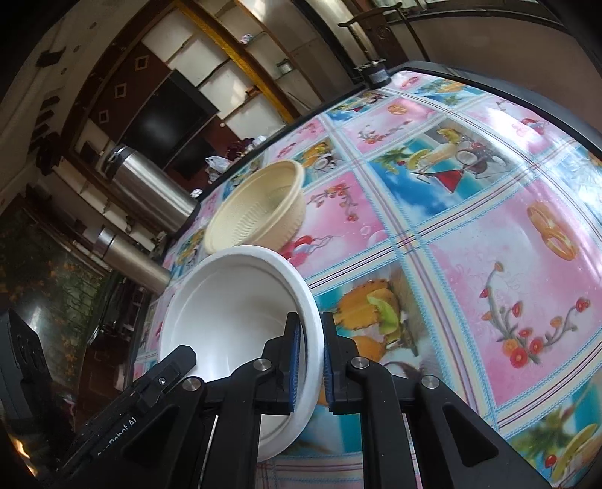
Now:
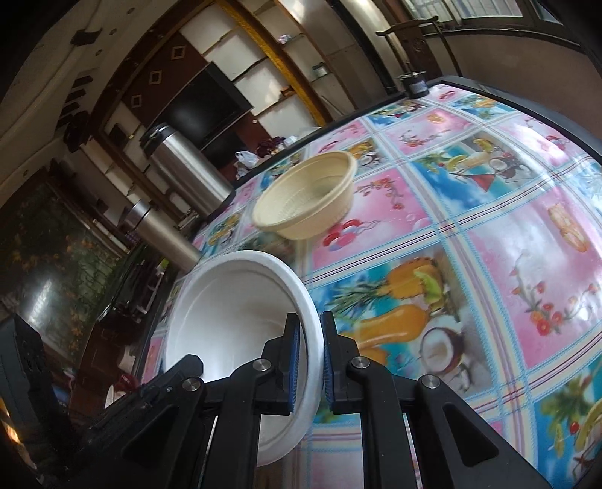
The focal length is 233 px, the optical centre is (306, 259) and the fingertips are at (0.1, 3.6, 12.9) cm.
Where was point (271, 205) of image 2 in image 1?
[224, 226]
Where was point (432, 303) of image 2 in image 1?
[387, 334]
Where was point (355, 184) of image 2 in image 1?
[308, 194]
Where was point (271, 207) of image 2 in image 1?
[223, 227]
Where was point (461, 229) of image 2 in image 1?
[423, 242]
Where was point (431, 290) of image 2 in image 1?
[386, 319]
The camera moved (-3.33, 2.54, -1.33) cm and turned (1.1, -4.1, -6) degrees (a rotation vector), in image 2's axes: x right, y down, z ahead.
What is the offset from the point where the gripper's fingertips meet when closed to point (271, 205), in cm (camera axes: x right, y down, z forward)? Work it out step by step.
In image 1: (224, 226)
Lens distortion: too large to triangulate
Depth ≈ 31.4 cm
Right of the camera ≈ -4.8 cm
Down from the camera ≈ -7.5 cm
Offset = (right, down, depth) - fingertips = (-4.8, -7.5, 31.4) - (0.1, 3.6, 12.9) = (-4.9, -11.1, 18.5) cm
Would closing now pinch that exact spot? no
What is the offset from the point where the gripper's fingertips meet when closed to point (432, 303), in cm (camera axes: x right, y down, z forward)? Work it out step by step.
In image 1: (387, 334)
Lens distortion: large, but it mostly cancels out here
With the camera's turn undone = (387, 334) rotated by (-1.1, 4.1, 6) degrees = (398, 350)
Shift in y = 350 - 303 = 47 px
Pixels from centre = 350 - 259 = 91 px
Depth = (focal length * move down - pixels from centre * move ahead) / shift = (233 * 2.54 - 91 * (-1.33)) / 47 = (591.82 - (-121.03)) / 47 = 712.85 / 47 = 15.2 cm
Right of the camera ≈ 9.3 cm
Down from the camera ≈ 3.3 cm
Offset = (right, down, depth) - fingertips = (9.3, 3.3, 15.2) - (0.1, 3.6, 12.9) = (9.2, -0.3, 2.3) cm
Would closing now pinch that exact spot? no
